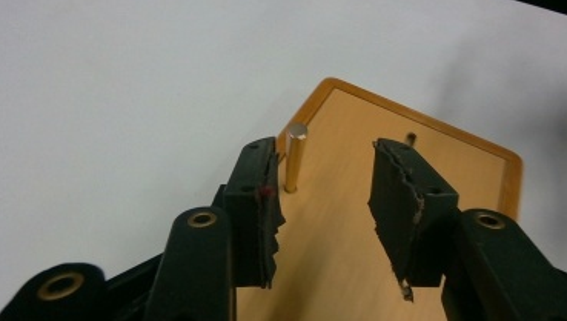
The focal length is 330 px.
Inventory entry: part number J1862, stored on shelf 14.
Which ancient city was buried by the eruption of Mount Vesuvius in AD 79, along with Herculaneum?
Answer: Pompeii
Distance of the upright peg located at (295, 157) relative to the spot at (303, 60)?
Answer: 0.117 metres
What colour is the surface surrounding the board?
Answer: Pale grey
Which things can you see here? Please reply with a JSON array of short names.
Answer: ["gripper jaws", "board with a raised rim", "metal peg", "pale surface"]
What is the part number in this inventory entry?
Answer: The part number is J1862.
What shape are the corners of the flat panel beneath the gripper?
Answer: The corners of the panel are rounded.
